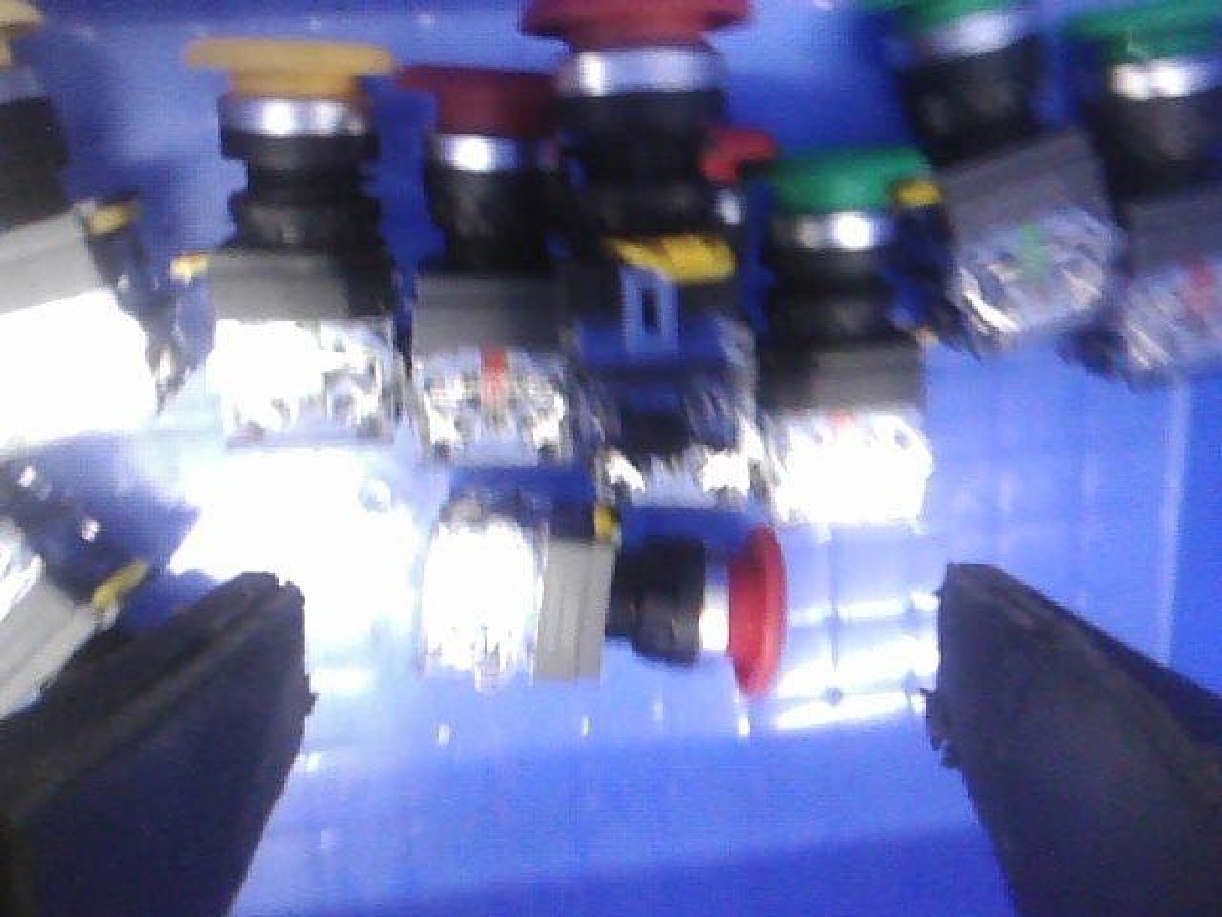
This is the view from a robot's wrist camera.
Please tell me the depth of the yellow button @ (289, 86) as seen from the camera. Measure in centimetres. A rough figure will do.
16 centimetres.
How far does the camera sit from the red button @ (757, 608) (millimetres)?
199 millimetres.
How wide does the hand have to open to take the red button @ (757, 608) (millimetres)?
12 millimetres.
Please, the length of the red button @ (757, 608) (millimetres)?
36 millimetres.
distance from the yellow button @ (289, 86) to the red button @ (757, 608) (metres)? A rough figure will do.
0.13 metres.
